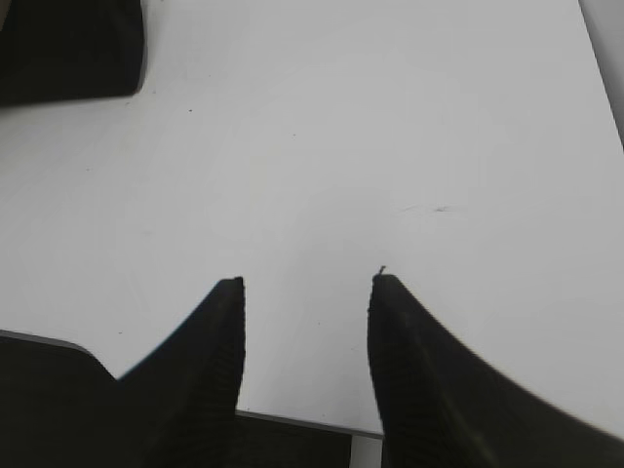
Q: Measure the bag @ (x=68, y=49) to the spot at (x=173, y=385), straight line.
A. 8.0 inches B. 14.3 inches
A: B
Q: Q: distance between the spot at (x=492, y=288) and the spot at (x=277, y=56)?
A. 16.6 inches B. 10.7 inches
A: B
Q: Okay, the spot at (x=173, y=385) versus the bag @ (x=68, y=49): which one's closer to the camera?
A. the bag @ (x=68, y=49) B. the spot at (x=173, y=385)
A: B
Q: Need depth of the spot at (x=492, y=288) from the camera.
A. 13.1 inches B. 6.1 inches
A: A
